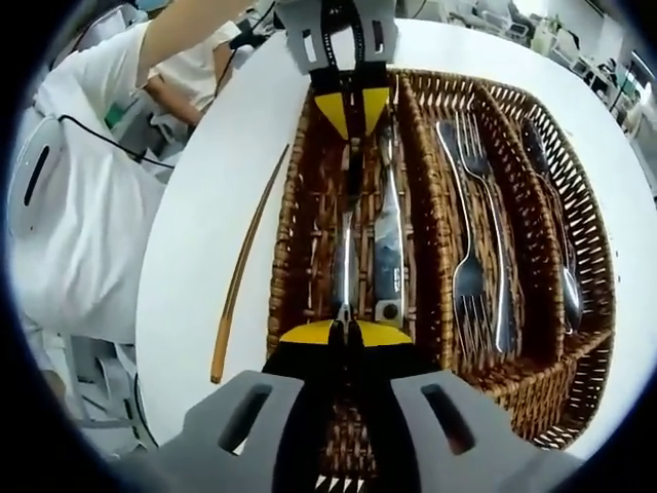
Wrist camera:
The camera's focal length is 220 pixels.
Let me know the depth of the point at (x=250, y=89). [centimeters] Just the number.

27.7

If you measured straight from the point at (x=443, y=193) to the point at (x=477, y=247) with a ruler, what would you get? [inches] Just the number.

1.9

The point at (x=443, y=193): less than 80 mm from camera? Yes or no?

No.

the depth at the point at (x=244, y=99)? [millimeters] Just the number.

267

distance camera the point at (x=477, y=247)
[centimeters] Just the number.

13.3

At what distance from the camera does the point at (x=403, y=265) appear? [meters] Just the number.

0.135

